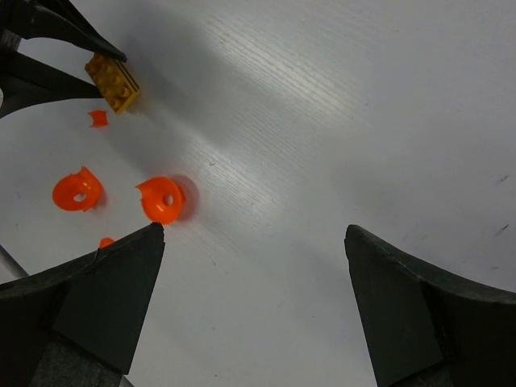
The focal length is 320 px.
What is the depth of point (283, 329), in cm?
29.4
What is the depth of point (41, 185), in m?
0.391
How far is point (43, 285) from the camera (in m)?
0.078
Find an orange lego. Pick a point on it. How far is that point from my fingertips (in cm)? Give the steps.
Where the fingertips would meet: at (253, 231), depth ≈ 14.9 cm
Orange lego: at (118, 88), depth ≈ 31.2 cm
Forward = object depth - fingertip depth = 31.2 - 14.9 = 16.3 cm
Right of the fingertips ≈ -13.9 cm
Down from the fingertips ≈ -12.1 cm
Distance = √(forward² + right² + down²) = √(16.3² + (-13.9)² + (-12.1)²) = 24.6 cm
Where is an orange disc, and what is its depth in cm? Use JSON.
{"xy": [76, 193], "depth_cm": 35.9}
